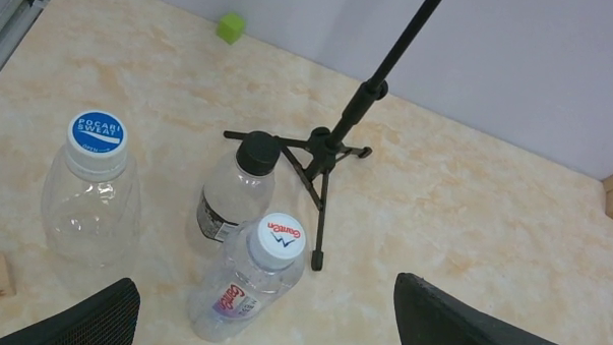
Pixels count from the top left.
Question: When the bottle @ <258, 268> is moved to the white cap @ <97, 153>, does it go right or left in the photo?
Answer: Left.

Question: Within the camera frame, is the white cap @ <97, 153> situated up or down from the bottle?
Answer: Up.

